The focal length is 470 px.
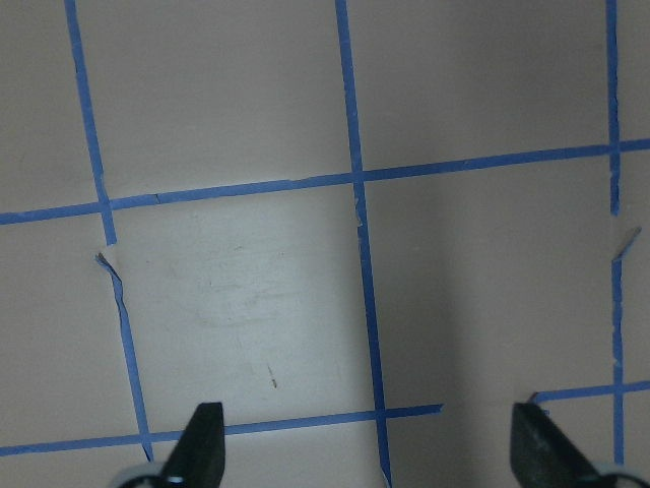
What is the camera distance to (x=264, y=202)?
1.470ft

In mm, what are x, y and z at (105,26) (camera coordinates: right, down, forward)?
(-201, -198, 424)

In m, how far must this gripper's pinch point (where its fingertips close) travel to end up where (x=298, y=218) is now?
0.305

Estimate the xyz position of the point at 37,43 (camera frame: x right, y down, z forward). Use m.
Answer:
(-0.264, -0.184, 0.426)

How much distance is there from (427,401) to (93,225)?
0.371 meters

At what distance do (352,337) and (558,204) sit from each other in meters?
0.234

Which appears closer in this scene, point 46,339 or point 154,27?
point 154,27

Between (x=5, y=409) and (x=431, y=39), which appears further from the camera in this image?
(x=5, y=409)

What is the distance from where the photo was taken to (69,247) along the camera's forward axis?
454 mm

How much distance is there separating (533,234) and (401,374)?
0.618 feet

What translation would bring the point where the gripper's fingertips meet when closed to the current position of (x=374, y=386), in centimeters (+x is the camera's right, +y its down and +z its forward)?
(3.5, 8.5, 31.6)

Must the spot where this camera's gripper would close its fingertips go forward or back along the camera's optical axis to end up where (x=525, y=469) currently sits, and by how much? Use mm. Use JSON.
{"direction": "back", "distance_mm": 27}

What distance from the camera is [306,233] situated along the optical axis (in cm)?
45.3

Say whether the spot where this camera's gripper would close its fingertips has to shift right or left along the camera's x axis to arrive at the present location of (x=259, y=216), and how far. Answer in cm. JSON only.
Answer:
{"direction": "left", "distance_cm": 7.8}

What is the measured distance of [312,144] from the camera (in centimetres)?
43.9

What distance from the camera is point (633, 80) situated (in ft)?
1.415

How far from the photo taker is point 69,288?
460mm

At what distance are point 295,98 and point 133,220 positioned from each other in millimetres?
192

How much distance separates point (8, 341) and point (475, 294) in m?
0.466

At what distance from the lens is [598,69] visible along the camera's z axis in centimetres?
43.0

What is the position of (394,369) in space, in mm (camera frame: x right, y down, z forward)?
(67, 124, 474)

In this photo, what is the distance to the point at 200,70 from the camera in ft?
1.408

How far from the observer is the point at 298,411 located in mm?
480

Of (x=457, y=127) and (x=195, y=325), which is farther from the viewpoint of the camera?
(x=195, y=325)

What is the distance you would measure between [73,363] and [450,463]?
1.304 ft
